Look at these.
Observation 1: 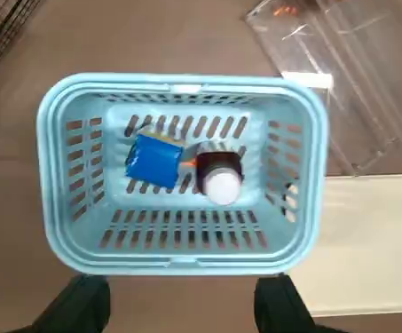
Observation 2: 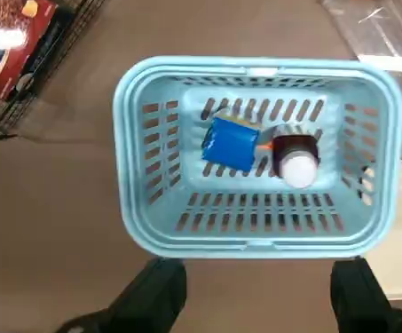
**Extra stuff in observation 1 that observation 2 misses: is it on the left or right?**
right

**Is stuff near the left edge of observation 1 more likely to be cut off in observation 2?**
no

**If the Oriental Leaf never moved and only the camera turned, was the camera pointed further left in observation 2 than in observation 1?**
yes

